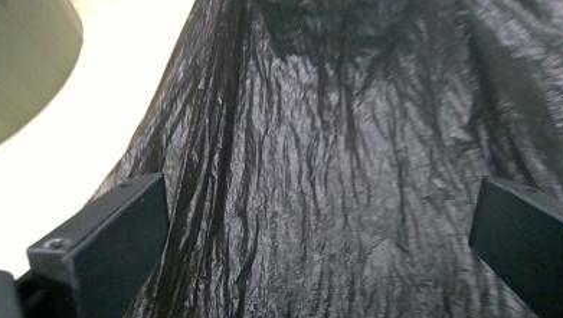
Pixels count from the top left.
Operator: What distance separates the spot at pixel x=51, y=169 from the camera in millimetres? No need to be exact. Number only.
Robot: 147
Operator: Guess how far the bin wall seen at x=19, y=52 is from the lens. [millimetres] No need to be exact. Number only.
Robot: 152
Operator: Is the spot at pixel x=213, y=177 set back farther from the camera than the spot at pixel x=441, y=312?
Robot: yep
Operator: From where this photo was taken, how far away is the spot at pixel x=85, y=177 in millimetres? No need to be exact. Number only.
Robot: 144
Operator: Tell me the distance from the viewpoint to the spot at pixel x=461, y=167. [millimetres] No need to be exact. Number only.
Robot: 139
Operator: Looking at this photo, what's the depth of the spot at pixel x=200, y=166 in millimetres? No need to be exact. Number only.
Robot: 143
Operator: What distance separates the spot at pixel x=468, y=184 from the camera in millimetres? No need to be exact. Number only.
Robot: 135
